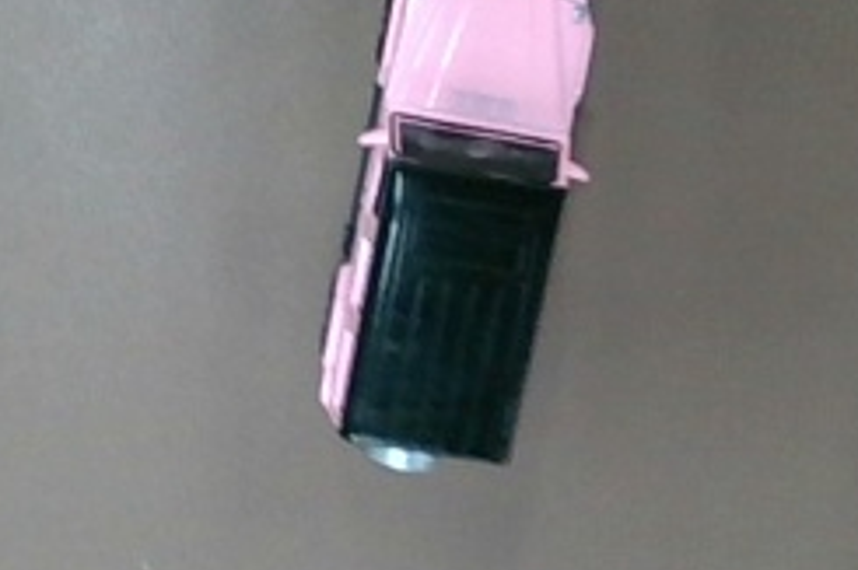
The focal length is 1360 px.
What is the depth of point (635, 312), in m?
0.376
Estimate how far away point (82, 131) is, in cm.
35.8
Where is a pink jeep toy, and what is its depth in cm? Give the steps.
Location: (488, 33)
Opposite edges: (358, 193), (554, 230)
Apparent size = √((554 - 358)² + (230 - 193)²) = 199 px
Real size ≈ 4.8 cm
Depth = focal length × real size / apparent size = 1360 × 4.8 / 199 = 32.8 cm
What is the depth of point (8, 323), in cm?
36.5
